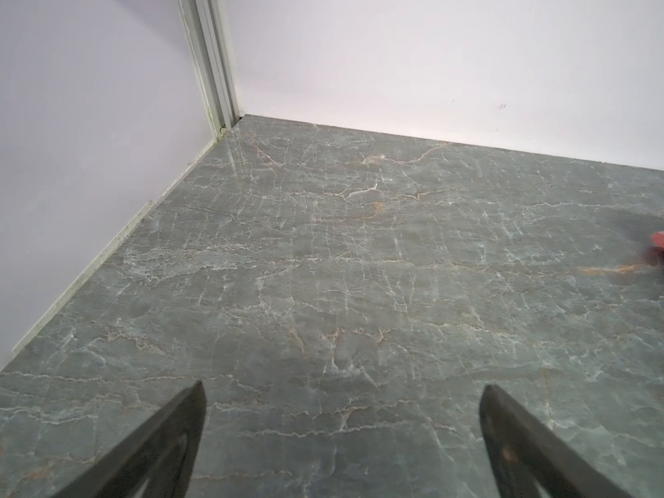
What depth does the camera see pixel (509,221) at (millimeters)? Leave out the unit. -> 281
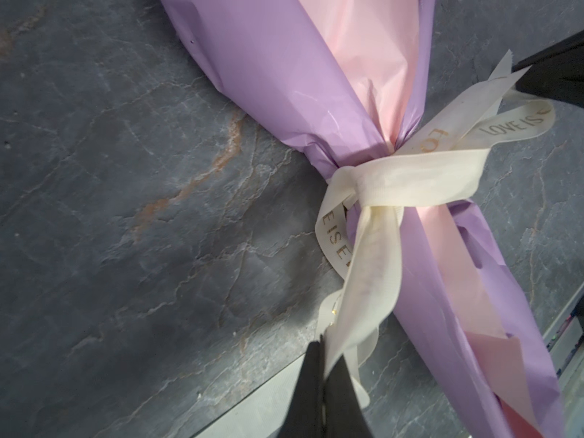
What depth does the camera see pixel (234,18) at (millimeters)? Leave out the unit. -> 115
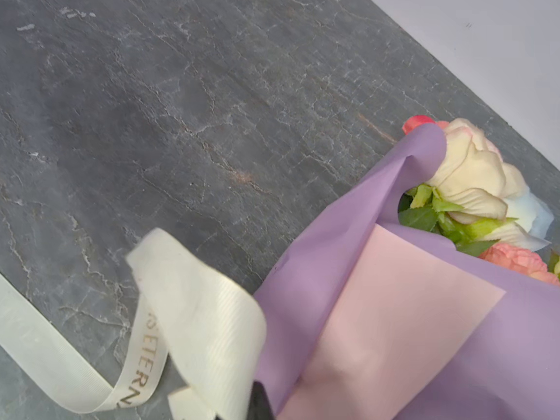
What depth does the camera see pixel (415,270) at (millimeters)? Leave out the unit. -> 185
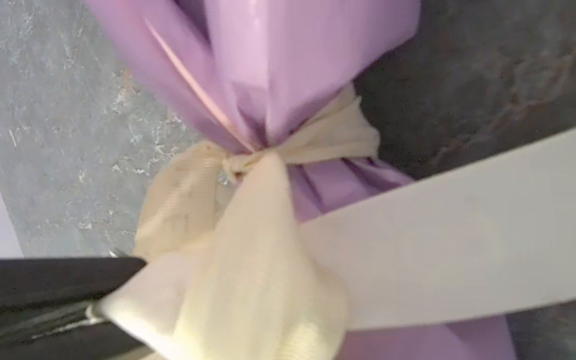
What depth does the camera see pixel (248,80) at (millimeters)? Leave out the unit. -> 80
